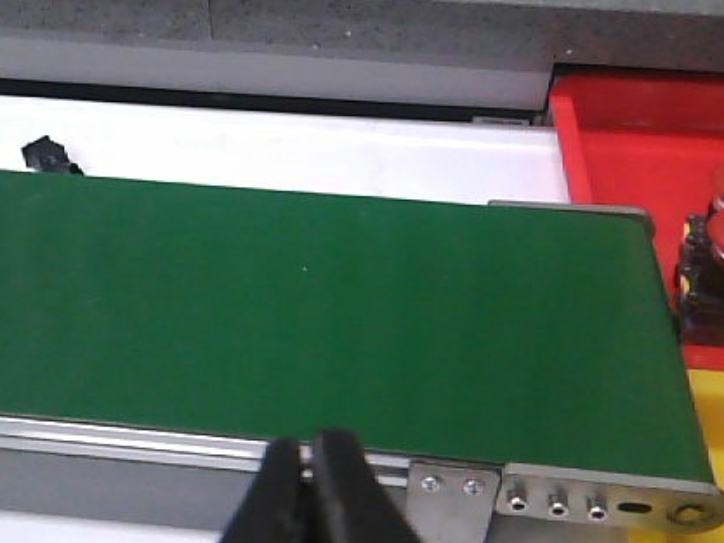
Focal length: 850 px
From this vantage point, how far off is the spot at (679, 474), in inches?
Estimated at 13 in.
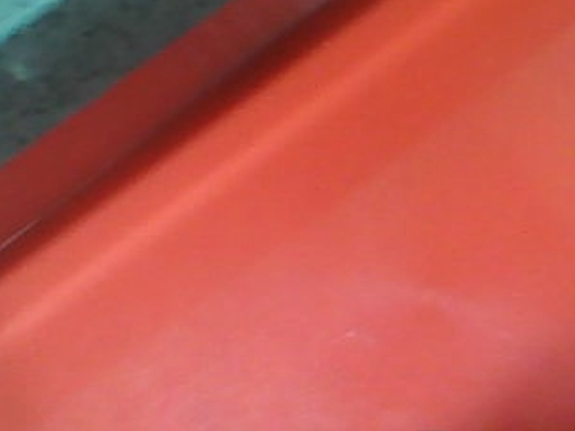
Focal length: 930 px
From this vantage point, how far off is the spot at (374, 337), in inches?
Estimated at 11 in.
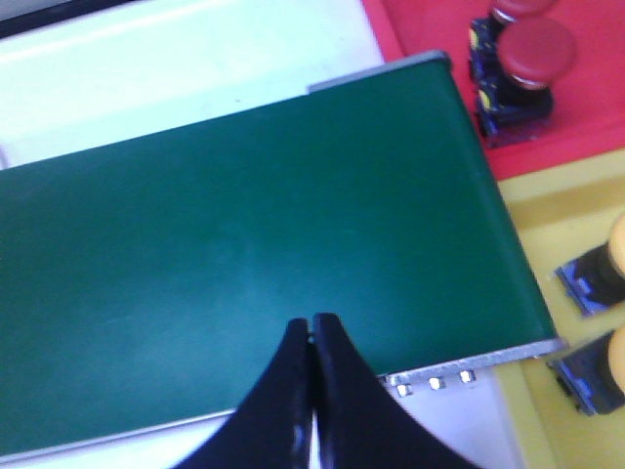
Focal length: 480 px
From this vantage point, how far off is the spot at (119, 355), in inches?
Estimated at 9 in.
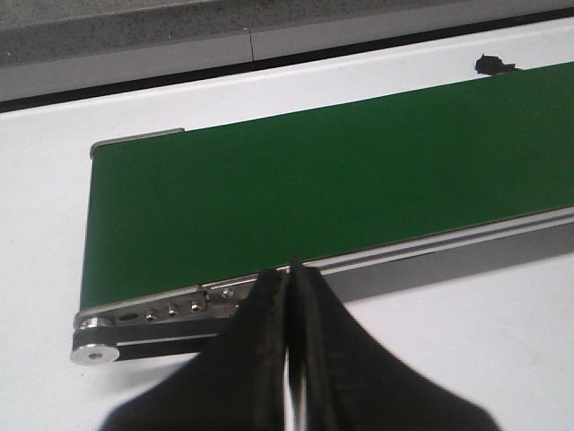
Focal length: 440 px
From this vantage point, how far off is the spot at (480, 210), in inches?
Estimated at 12 in.
